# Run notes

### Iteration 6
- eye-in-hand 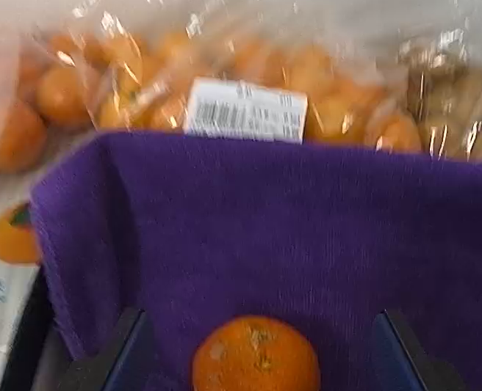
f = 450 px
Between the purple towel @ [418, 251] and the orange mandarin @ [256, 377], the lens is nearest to the orange mandarin.
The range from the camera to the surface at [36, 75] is twenty-two centimetres.
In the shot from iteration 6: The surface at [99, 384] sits eight centimetres from the camera.
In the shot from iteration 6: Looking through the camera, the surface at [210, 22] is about twenty-two centimetres away.

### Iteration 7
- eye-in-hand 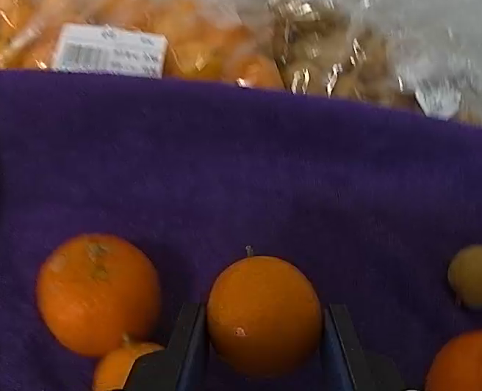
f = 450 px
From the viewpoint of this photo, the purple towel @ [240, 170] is twenty centimetres away.
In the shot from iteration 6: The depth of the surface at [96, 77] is twenty-two centimetres.
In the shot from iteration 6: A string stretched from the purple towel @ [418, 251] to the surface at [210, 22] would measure fifteen centimetres.
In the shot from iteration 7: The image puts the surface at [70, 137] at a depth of eighteen centimetres.
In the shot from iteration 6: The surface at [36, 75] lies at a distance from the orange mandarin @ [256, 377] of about nineteen centimetres.
